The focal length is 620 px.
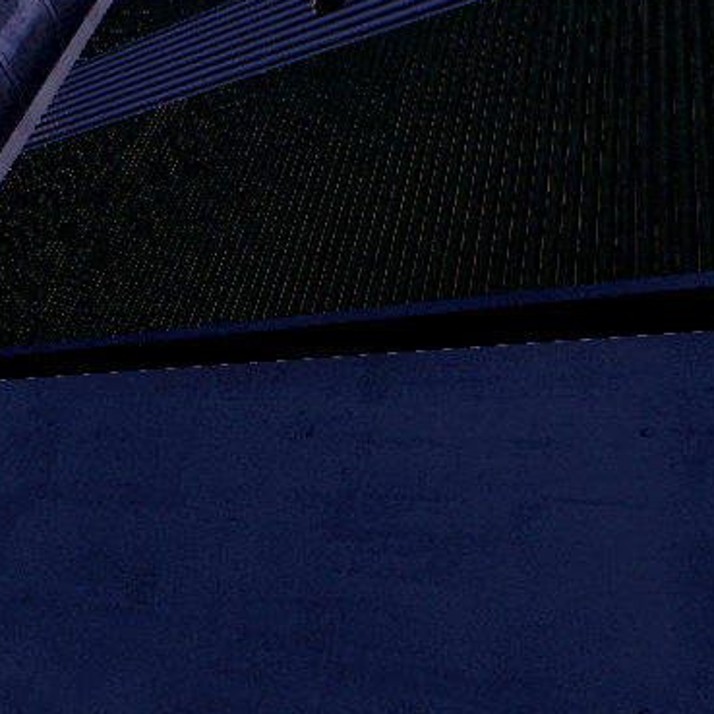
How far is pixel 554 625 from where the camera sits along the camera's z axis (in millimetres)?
2164

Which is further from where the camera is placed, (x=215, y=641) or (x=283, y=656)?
(x=215, y=641)

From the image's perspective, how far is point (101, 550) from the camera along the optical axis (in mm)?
3178

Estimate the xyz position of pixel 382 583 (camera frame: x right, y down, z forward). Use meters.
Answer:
(0.10, 0.96, 2.49)

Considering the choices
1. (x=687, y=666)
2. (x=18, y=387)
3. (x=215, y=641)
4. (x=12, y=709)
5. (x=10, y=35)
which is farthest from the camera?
(x=10, y=35)

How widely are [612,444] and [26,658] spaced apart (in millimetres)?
3022

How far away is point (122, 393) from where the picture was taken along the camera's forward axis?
3870mm

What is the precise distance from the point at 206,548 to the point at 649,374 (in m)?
2.15

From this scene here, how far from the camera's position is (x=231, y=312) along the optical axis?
12.8 ft

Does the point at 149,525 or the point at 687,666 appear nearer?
the point at 687,666

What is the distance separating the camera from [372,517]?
2.69 meters

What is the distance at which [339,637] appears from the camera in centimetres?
242

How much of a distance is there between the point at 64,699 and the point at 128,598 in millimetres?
543

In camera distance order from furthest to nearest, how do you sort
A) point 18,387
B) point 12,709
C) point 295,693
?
point 18,387 > point 12,709 > point 295,693

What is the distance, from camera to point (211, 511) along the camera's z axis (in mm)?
3050

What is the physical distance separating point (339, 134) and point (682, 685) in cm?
387

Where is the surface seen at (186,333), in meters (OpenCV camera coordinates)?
(-0.98, -0.11, 3.53)

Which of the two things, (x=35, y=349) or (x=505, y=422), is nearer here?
(x=505, y=422)

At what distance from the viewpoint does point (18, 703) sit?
2800 millimetres

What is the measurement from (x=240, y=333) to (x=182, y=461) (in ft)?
2.54

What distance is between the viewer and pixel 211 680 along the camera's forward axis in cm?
251

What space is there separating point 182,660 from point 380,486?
1.20 m

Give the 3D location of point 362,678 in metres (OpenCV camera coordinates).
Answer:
(0.02, 1.27, 2.29)
